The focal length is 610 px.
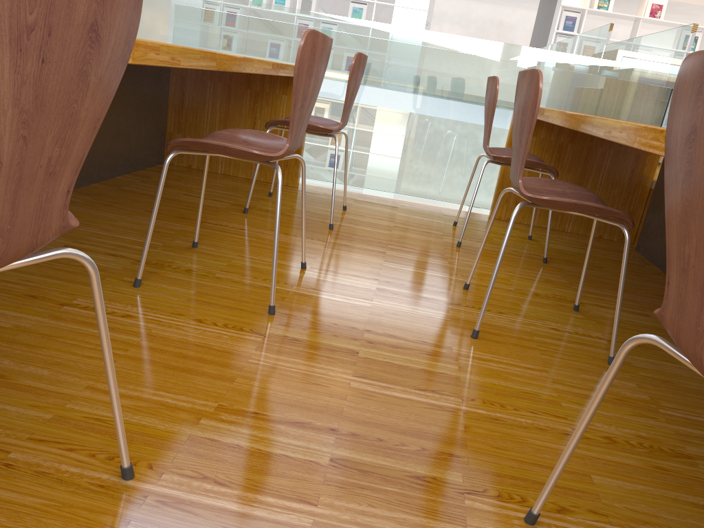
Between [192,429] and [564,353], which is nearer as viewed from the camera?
[192,429]

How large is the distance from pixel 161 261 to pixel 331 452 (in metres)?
0.98

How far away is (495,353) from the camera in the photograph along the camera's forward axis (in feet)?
5.07

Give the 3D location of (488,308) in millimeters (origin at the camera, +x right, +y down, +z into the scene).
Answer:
(417, 136, 1865)

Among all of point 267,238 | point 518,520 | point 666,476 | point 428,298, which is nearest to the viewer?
point 518,520

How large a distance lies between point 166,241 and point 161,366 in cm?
84

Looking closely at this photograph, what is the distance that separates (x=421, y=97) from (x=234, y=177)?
3.46ft

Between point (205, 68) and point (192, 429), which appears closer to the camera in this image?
point (192, 429)

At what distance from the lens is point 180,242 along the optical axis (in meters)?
2.00

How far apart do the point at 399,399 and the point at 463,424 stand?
14cm

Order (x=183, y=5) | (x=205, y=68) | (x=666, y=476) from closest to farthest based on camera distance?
(x=666, y=476) < (x=205, y=68) < (x=183, y=5)

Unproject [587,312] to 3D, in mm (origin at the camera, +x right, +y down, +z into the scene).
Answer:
(766, 158, 1984)

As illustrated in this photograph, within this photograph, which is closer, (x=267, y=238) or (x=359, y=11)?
(x=267, y=238)

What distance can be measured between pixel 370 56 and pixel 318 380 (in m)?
2.26

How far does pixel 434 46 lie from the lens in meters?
7.51

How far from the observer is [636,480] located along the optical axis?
3.60 feet

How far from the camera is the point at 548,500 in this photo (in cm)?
100

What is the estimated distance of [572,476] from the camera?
42.4 inches

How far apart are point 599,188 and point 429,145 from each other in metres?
0.91

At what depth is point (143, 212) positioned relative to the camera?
7.44 ft

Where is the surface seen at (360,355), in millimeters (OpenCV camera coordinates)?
(20, 210, 1408)

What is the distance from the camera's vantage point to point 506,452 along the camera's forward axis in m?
1.12

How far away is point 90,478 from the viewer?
88cm
